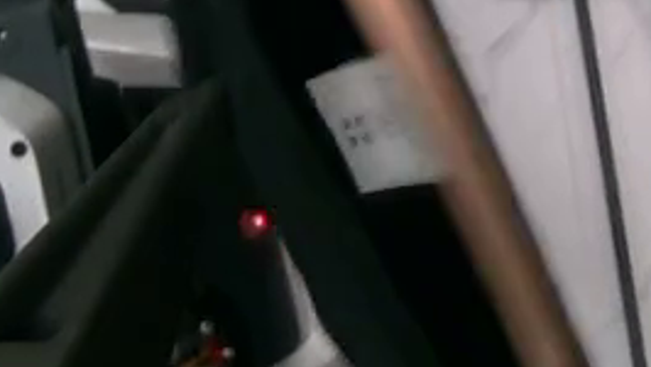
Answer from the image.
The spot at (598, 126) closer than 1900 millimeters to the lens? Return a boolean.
True
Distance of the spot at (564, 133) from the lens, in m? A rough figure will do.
I'd estimate 1.09 meters.
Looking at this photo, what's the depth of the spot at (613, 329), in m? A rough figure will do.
The camera is 1.07 meters from the spot at (613, 329).
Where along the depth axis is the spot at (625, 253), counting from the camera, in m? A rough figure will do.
Depth: 1.07 meters.
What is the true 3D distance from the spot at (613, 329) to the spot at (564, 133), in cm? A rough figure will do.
I get 28 centimeters.
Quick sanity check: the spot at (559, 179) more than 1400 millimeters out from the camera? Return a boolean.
False
